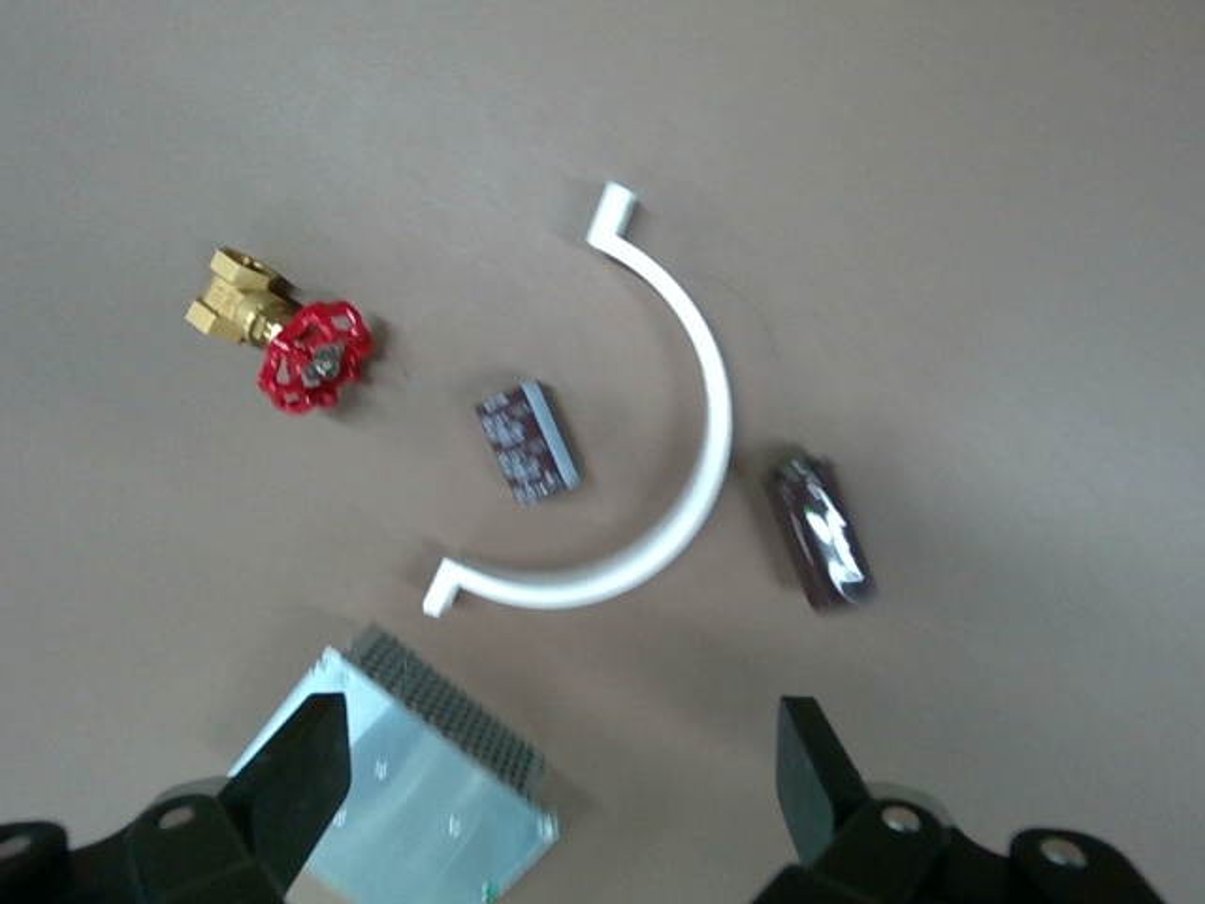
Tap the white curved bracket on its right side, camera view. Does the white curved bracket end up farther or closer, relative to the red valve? Closer
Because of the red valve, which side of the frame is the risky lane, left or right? Left
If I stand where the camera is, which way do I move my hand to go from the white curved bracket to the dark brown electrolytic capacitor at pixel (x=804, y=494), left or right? Right
